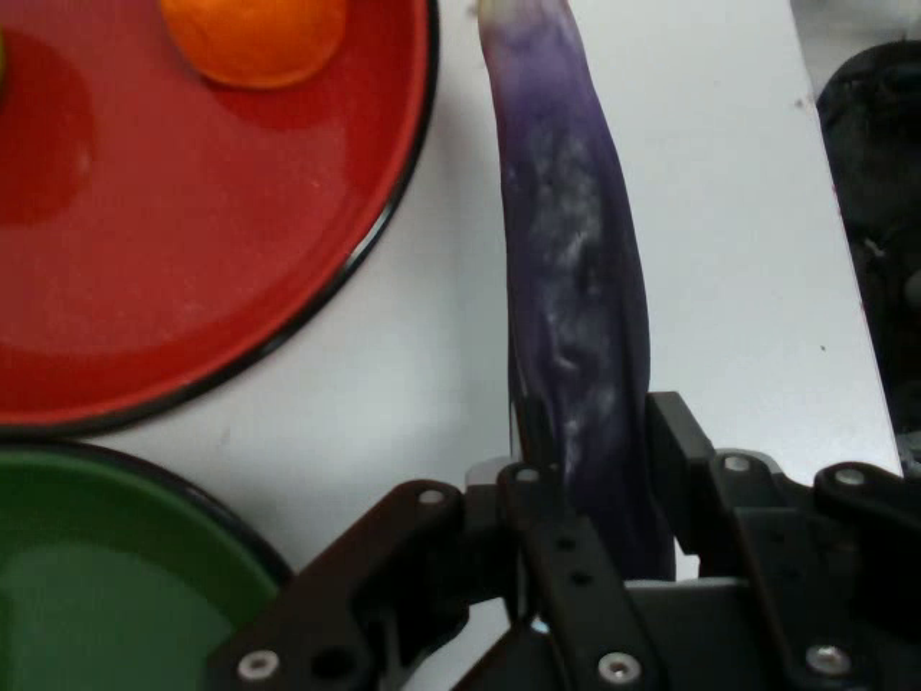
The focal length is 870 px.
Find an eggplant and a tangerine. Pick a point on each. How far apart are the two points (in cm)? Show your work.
Eggplant: pixel (574, 288), depth: about 19.6 cm
Tangerine: pixel (255, 35), depth: about 27.9 cm
Difference across the image: about 12.5 cm
Depth difference = 27.9 - 19.6 = 8.3 cm
Straight-line distance = sqrt(difference across the image^2 + depth difference^2) = sqrt(12.5^2 + 8.3^2) = 15.0 cm
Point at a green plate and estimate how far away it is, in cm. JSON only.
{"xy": [117, 577], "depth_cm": 26.5}
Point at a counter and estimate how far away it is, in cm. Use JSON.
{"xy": [720, 173], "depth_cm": 29.2}
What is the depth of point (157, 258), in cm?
30.0
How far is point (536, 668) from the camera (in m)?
0.103
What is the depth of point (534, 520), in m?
0.128
